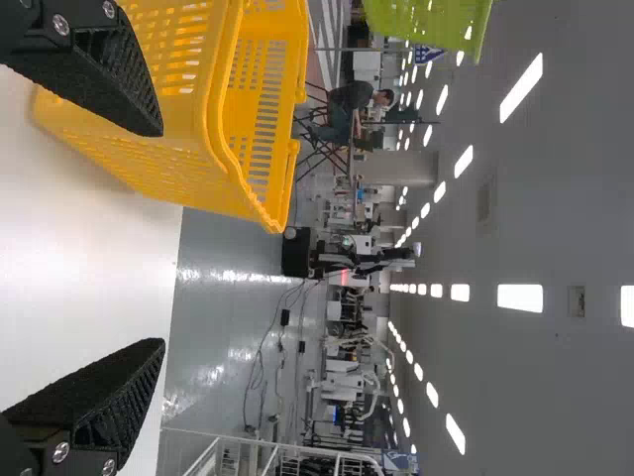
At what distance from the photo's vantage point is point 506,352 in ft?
14.539

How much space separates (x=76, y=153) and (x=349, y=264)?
168.98 inches

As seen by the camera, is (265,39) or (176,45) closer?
(176,45)

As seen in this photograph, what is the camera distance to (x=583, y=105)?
3178 millimetres

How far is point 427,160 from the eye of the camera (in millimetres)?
7005

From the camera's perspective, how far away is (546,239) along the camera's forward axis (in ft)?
12.143

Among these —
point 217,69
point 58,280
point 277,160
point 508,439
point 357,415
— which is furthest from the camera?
point 357,415

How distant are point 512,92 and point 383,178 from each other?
8.823 ft

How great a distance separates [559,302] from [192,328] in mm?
3041

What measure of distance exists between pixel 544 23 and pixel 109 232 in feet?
15.869

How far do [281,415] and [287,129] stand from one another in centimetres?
509.1

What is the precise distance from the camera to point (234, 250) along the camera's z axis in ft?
9.696

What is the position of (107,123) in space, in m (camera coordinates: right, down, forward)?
(-0.179, -0.094, 0.324)

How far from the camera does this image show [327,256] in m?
4.681

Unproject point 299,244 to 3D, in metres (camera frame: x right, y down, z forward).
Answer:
(-0.250, 0.100, 4.499)

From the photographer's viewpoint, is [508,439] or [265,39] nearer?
[265,39]

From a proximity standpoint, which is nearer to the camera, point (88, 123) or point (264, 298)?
point (88, 123)

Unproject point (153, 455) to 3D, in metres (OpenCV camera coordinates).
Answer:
(-0.258, 0.338, 0.594)

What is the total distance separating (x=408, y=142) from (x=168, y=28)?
787.8 centimetres

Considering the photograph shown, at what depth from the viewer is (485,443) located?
4.834 metres

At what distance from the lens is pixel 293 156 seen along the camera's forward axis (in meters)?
0.547

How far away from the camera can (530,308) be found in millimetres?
3941

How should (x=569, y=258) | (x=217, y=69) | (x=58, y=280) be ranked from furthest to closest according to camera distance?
1. (x=569, y=258)
2. (x=58, y=280)
3. (x=217, y=69)
